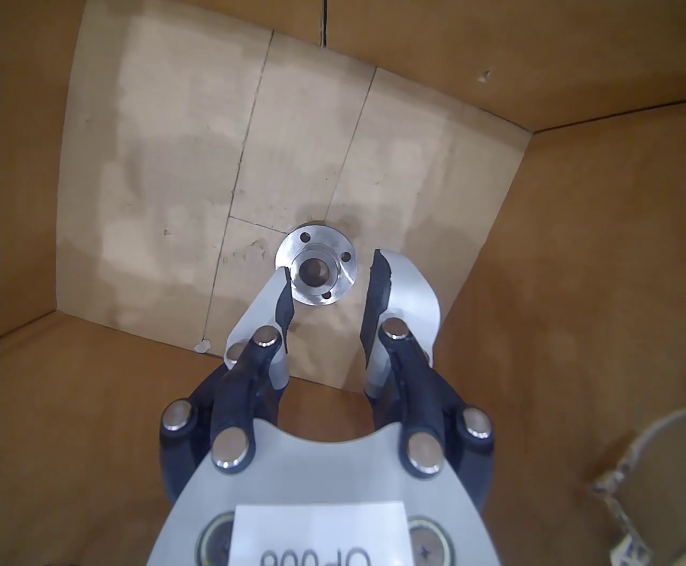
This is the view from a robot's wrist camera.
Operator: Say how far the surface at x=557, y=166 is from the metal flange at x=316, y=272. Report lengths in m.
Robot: ~0.155m
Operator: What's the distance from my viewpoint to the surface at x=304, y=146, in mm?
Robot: ~160mm
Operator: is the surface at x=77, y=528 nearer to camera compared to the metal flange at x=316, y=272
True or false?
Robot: True
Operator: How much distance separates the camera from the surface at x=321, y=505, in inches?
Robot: ~1.9in
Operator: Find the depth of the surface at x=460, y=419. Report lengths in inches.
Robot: ~2.6in
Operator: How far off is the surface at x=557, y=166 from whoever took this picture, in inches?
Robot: ~5.3in
